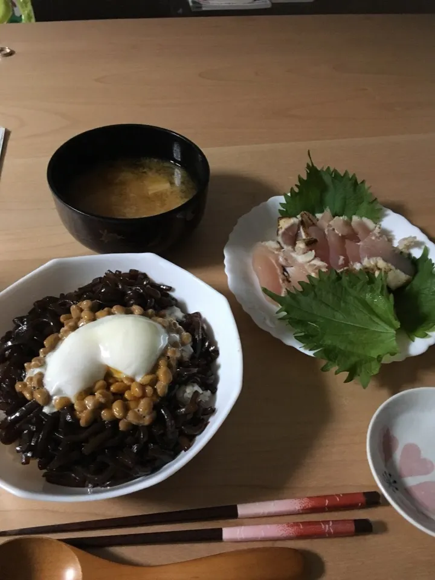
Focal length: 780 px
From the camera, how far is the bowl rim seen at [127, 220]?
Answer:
50.9 cm
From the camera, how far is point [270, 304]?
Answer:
53.4 cm
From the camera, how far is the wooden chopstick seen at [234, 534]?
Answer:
43.4 cm
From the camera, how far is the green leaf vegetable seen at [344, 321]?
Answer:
51.1 cm
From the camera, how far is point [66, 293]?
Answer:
51.2 cm
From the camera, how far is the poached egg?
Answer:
45.8 cm
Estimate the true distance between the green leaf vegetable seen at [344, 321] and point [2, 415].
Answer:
22.1 cm
